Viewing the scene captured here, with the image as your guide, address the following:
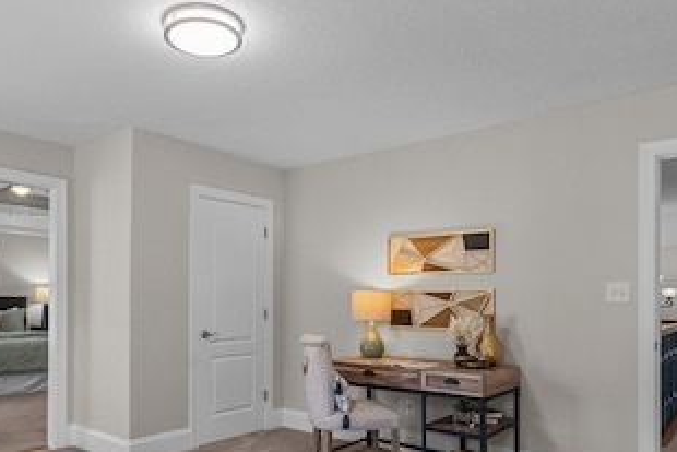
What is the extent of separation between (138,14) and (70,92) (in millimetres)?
1125

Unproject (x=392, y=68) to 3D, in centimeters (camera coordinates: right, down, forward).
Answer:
(27, -80, 321)

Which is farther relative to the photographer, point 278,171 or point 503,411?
point 278,171

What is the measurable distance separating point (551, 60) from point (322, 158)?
2.23 metres

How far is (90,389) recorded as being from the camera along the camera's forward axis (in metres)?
4.16

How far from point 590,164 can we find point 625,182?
0.77ft

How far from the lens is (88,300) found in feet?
14.0

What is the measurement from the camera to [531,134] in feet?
13.0

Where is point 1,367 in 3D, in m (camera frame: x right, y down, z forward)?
(-3.90, 1.64, 6.26)

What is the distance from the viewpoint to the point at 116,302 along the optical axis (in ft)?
13.3

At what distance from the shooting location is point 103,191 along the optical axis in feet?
14.1

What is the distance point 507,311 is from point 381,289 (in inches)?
40.4

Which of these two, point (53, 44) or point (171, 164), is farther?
point (171, 164)

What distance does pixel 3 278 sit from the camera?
8229 millimetres

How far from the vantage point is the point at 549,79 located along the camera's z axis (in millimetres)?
3371

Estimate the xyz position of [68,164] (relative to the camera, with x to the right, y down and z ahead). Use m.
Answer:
(-2.11, -0.45, 4.49)

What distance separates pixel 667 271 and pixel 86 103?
685cm

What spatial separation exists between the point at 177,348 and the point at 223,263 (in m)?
0.82

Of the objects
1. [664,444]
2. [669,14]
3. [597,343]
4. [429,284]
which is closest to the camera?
[669,14]

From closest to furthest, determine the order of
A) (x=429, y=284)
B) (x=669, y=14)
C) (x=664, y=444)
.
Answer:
(x=669, y=14) < (x=429, y=284) < (x=664, y=444)

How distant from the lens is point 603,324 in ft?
11.6

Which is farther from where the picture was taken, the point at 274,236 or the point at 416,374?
the point at 274,236

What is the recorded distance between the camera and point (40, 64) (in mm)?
3060
